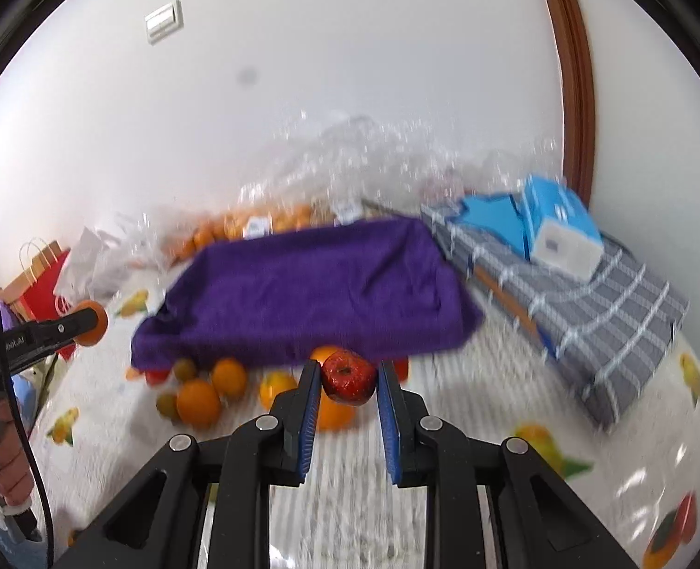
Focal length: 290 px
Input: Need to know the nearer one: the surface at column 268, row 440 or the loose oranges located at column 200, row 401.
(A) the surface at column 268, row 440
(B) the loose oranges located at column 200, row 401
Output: A
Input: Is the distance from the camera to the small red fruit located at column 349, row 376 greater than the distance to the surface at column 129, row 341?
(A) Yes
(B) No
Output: B
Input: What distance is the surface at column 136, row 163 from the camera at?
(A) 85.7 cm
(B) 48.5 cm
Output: B
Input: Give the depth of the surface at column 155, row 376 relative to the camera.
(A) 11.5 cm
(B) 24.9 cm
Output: B
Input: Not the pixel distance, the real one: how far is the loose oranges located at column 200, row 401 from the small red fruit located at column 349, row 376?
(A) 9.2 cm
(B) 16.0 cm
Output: B
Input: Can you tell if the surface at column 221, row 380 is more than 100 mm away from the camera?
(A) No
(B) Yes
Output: B
